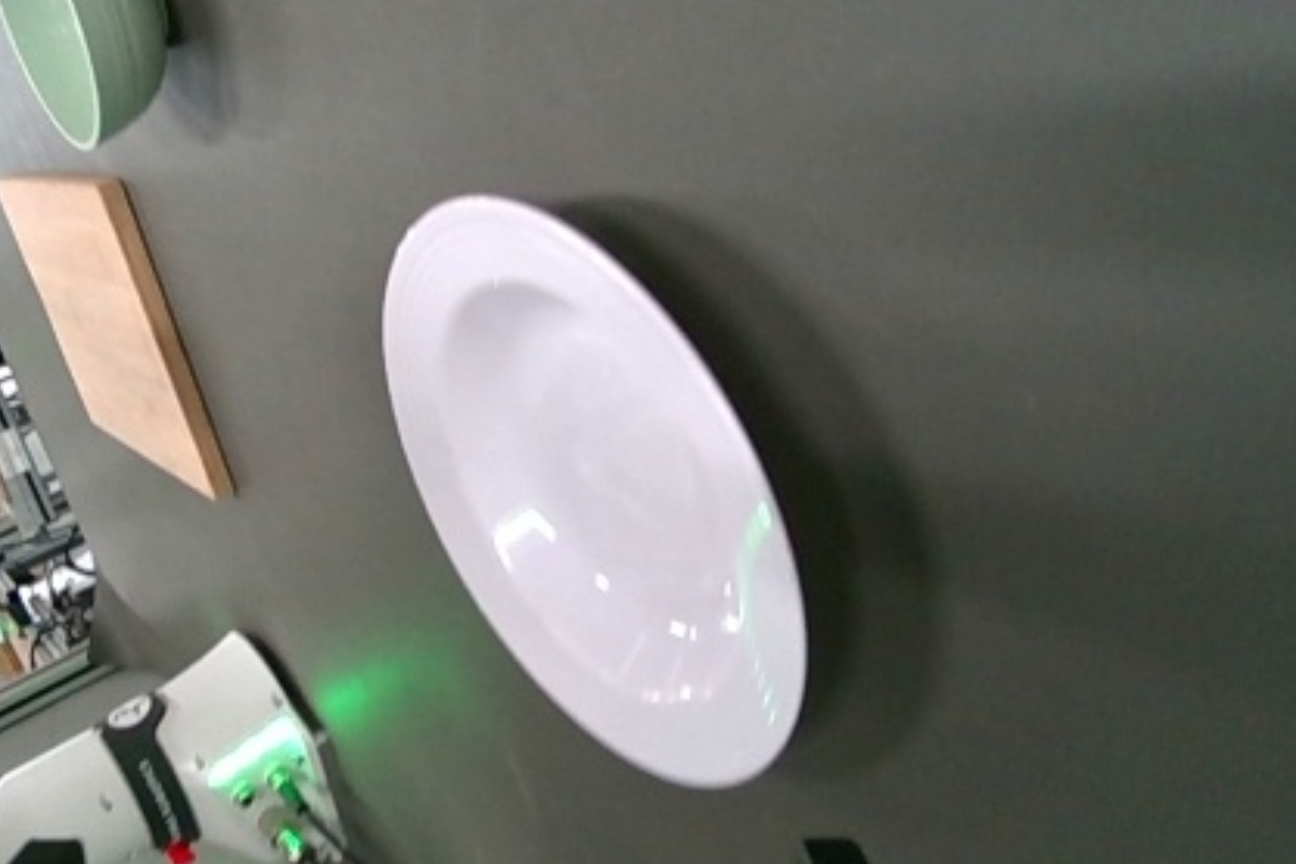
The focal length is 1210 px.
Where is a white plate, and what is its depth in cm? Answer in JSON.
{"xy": [595, 489], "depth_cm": 44.4}
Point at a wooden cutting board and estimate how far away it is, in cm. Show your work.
Location: (76, 225)
Edges: (55, 174), (171, 472)
Apparent size = sqrt((171 - 55)^2 + (472 - 174)^2) = 320 px
True size: about 24.0 cm
Depth = focal length * true size / apparent size = 1210 * 24.0 / 320 = 90.8 cm
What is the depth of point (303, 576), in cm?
82.3
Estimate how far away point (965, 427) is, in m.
0.303
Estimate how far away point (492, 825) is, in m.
0.715
